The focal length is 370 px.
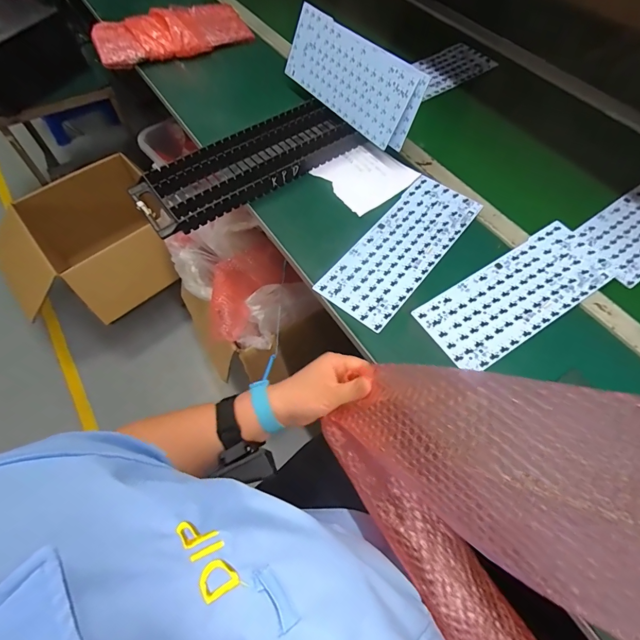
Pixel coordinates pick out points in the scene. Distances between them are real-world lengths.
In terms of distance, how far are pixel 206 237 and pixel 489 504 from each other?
87.2 centimetres

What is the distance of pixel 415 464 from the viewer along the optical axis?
33.8 cm

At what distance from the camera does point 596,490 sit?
0.753 ft

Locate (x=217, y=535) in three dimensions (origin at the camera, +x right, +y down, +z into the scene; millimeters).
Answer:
(-63, 132, 230)

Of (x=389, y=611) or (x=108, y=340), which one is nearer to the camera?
(x=389, y=611)

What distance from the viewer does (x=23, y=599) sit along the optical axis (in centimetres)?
16.0

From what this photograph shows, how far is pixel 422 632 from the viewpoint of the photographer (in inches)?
11.87

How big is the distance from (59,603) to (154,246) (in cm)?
127.2

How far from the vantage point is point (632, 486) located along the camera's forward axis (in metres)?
0.216

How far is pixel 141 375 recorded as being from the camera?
1356mm

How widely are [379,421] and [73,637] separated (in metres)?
0.274

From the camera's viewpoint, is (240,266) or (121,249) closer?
(240,266)

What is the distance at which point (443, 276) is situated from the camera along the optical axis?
0.559 meters

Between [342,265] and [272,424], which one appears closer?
[272,424]

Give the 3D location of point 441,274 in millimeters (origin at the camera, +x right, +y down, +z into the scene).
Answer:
(184, -69, 562)

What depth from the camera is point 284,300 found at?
36.47 inches

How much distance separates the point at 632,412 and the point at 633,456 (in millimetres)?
27

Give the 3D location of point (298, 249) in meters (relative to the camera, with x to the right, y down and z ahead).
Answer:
(-0.034, -0.112, 0.587)

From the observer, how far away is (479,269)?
1.855 feet

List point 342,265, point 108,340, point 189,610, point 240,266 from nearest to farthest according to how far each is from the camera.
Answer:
point 189,610 < point 342,265 < point 240,266 < point 108,340

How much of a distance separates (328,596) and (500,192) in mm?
807

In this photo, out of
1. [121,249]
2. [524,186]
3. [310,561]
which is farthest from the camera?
[121,249]

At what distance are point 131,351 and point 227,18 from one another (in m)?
1.055
